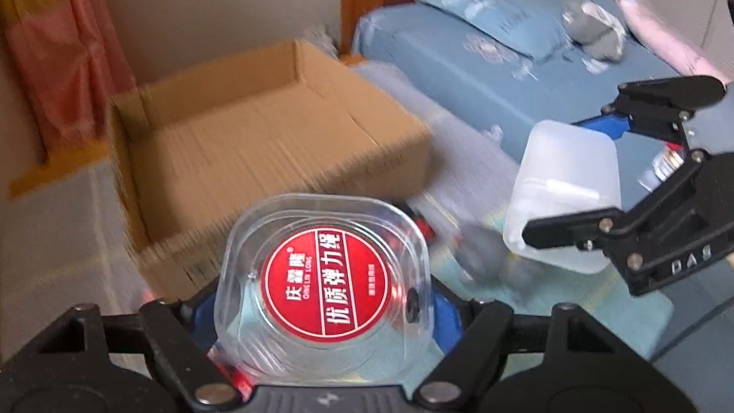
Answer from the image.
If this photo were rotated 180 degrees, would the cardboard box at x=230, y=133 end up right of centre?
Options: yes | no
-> yes
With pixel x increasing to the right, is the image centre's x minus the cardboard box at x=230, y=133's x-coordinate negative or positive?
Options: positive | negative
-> positive
